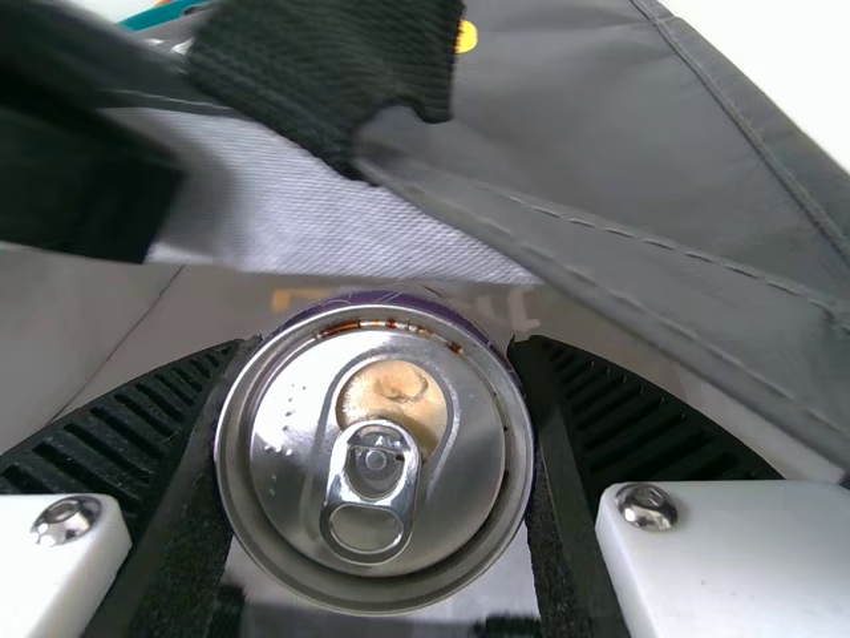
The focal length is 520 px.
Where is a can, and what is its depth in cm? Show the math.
Pixel: (376, 448)
Opposite edges: (263, 567), (489, 342)
Size in pixels = sqrt((489 - 263)^2 + (567 - 342)^2) = 319 px
True size: about 5.6 cm
Distance from the camera = focal length * true size / size in pixels = 520 * 5.6 / 319 = 9.1 cm
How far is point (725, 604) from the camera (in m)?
0.054
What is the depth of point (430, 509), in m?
0.092
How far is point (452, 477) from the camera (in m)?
0.092
